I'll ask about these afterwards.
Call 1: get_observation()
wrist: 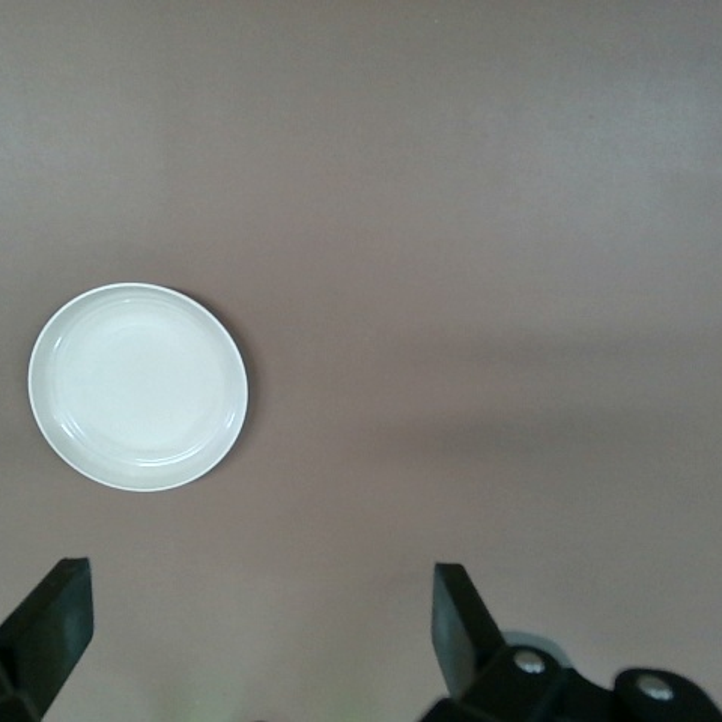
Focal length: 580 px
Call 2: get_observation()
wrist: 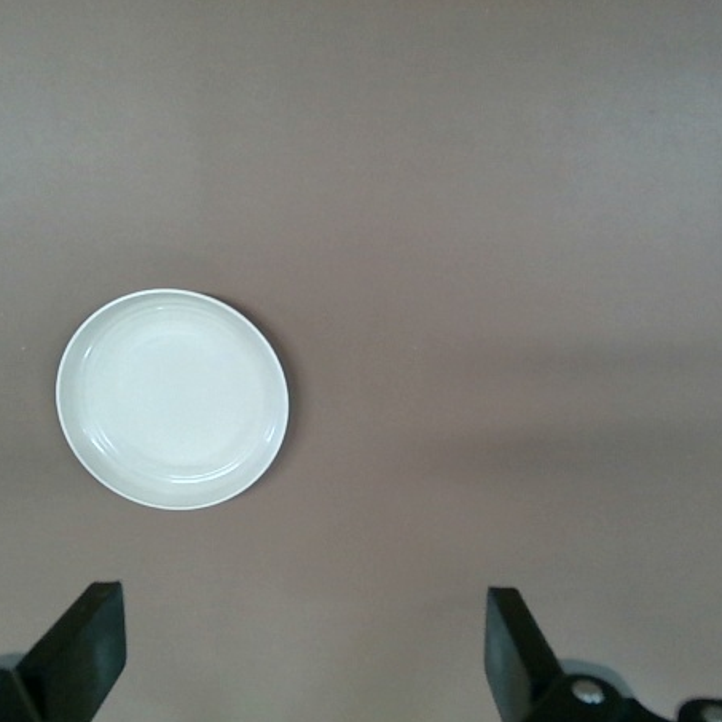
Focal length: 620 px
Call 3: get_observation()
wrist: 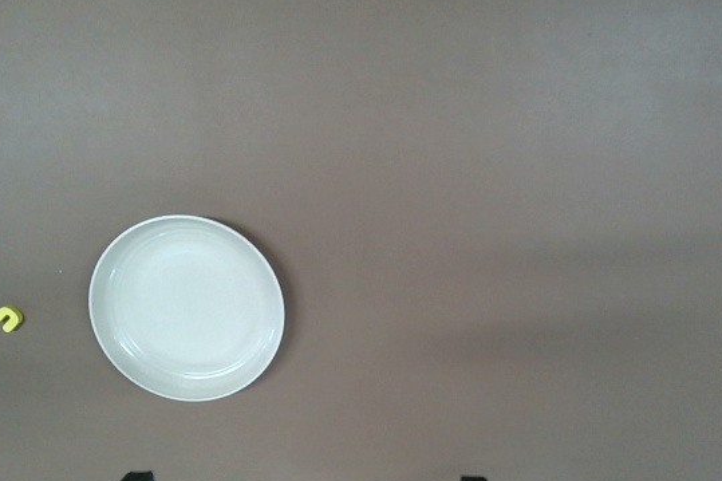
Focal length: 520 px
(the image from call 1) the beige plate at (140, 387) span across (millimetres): 200
